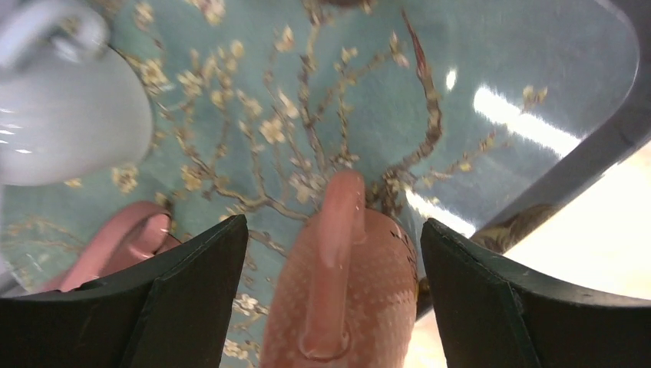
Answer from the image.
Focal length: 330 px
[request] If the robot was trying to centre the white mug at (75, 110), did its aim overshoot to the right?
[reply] yes
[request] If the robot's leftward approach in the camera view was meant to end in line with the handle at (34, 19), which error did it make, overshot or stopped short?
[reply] stopped short
